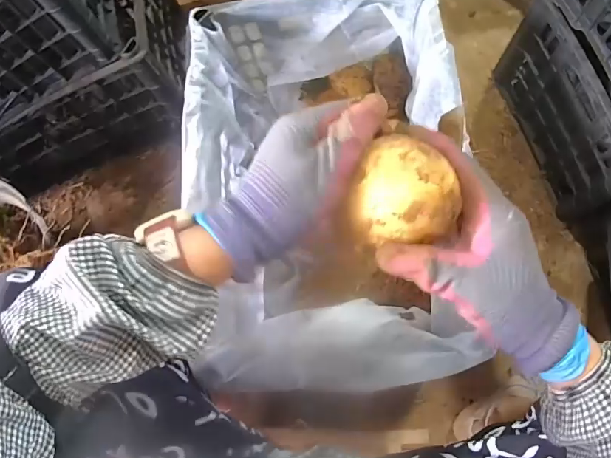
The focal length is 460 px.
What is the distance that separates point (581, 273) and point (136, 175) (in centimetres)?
88.1

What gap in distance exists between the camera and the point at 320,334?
1.993 feet

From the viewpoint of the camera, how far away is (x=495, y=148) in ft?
2.595

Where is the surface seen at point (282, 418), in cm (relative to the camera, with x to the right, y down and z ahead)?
(-4.6, 33.5, 76.0)

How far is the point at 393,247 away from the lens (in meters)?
0.263

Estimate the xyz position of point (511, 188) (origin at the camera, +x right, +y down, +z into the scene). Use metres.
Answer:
(0.378, -0.075, 0.778)

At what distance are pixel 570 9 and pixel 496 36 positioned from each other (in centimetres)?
36.9

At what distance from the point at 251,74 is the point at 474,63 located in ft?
1.449

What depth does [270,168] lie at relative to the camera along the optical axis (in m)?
0.270

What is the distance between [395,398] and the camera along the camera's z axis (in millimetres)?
748

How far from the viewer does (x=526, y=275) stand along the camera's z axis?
0.829 feet

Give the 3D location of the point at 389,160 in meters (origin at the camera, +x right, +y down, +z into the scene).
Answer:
(0.049, -0.040, 0.260)

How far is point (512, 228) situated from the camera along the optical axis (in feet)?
0.846

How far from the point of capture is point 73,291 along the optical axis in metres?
0.249

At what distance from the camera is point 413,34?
0.581 meters
